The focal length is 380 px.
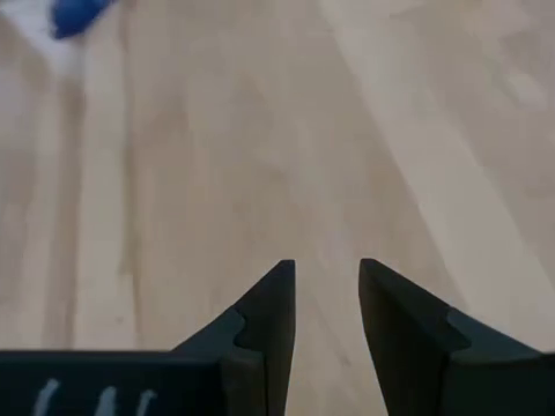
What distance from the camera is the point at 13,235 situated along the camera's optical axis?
29.9 cm

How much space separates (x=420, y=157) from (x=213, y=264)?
15.1 cm

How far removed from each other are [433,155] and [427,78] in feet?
0.224

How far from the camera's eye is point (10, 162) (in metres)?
0.340

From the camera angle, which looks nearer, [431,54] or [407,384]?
[407,384]

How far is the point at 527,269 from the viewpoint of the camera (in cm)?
19.5

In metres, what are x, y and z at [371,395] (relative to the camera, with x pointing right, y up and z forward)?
(0.048, -0.095, 0.186)

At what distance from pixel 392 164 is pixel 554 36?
0.155 meters

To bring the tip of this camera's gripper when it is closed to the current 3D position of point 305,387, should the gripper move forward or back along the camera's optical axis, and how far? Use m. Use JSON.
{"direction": "forward", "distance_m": 0.087}

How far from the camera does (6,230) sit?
0.303 meters

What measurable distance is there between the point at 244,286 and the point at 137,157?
0.147m

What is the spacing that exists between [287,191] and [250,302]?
181mm

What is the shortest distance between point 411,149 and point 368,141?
0.096ft

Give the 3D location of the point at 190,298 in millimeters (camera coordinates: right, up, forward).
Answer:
(-54, -57, 236)

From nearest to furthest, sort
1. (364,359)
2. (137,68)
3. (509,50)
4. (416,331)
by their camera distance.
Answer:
1. (416,331)
2. (364,359)
3. (509,50)
4. (137,68)

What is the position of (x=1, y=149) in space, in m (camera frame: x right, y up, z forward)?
(-0.255, 0.054, 0.352)

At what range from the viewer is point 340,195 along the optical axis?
0.243 metres

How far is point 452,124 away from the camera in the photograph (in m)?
0.246

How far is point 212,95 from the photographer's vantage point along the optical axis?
31.5 centimetres

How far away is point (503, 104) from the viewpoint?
24.4cm

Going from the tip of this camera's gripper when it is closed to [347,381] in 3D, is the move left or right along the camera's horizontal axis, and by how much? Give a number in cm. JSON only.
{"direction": "right", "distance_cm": 2.2}

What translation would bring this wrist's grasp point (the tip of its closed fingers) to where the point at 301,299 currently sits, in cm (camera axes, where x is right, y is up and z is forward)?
(0.0, -3.5, 10.9)

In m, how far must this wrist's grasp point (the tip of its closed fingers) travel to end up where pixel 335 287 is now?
0.113

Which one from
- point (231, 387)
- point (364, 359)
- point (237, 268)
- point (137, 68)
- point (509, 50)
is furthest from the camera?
point (137, 68)

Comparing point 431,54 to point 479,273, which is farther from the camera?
point 431,54

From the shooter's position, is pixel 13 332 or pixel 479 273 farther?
pixel 13 332

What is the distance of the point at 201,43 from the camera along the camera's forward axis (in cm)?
35.0
